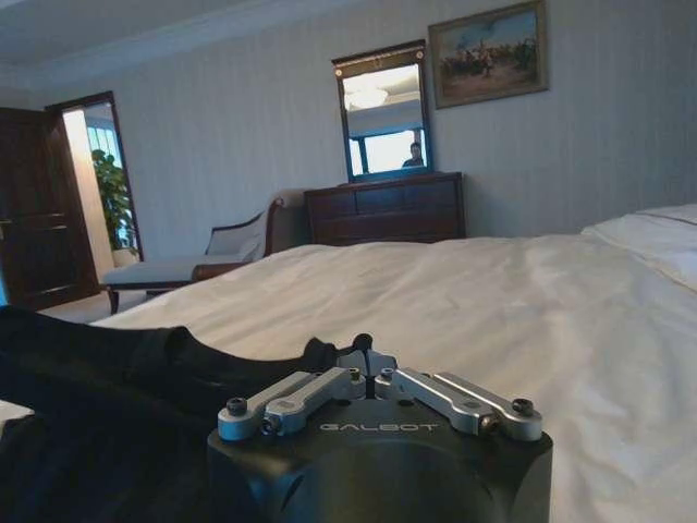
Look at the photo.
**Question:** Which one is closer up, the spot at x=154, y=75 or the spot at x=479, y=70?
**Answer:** The spot at x=479, y=70 is nearer the lens.

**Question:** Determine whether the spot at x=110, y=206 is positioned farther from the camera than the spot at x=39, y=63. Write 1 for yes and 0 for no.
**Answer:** 1

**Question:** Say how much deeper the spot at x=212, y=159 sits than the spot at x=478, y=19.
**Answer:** About 0.91 m.

